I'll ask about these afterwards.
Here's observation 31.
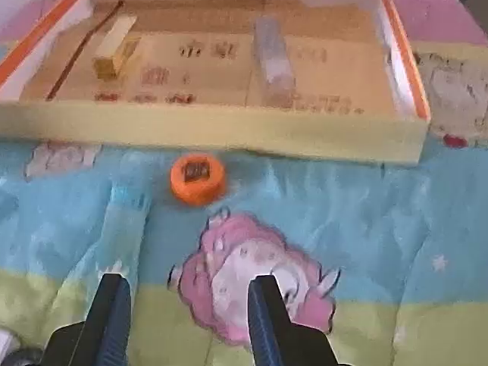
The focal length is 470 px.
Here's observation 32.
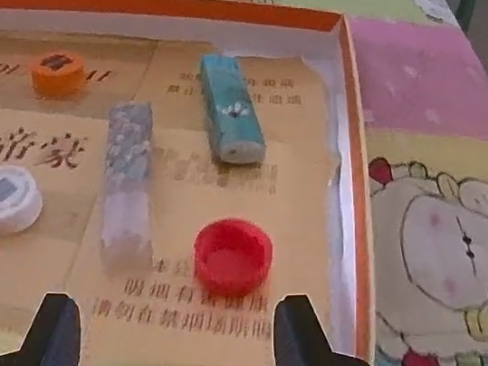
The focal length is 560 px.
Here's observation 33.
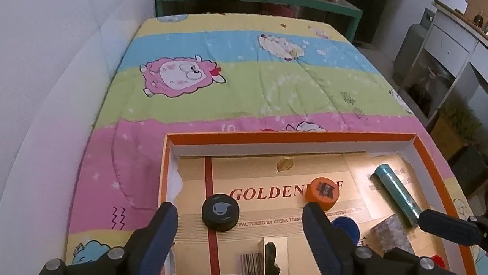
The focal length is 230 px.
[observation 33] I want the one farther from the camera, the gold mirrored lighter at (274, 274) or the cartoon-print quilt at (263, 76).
The cartoon-print quilt.

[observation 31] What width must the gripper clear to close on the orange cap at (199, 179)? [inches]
1.2 inches.

